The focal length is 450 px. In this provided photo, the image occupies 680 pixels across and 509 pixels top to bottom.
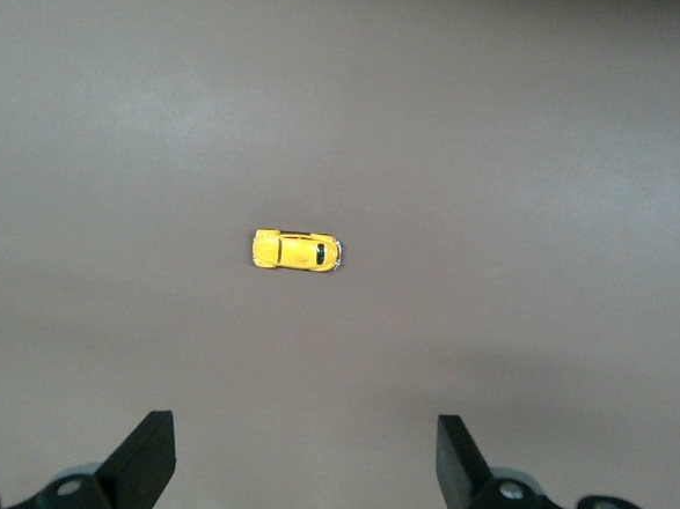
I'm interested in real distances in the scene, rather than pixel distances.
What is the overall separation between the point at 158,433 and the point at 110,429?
0.57 meters

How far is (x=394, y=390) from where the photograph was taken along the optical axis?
591mm

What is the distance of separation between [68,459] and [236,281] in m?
0.35

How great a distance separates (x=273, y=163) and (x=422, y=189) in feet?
0.62

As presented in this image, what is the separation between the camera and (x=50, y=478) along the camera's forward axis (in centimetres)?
61.8

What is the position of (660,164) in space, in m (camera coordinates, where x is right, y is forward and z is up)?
(0.395, 0.549, 0.110)

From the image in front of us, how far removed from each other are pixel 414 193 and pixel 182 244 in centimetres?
30.3

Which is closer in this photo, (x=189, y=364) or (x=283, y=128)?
(x=283, y=128)

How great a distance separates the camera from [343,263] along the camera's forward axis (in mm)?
575

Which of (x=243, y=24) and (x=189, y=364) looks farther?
(x=189, y=364)

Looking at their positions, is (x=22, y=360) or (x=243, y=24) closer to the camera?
(x=243, y=24)

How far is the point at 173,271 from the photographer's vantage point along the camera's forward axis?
58.2cm

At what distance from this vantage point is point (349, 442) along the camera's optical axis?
1.971ft

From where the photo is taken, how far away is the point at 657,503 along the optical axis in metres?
0.59

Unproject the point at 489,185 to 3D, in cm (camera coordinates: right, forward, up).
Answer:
(18.6, 55.9, 8.6)

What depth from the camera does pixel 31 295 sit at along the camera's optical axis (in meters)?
0.59

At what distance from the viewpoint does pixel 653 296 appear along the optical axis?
566 mm

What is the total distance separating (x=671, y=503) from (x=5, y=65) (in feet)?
3.40

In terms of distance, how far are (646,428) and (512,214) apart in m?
0.34

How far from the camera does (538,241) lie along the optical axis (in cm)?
56.4

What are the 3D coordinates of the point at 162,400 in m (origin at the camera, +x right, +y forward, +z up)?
(-0.240, 0.602, -0.199)
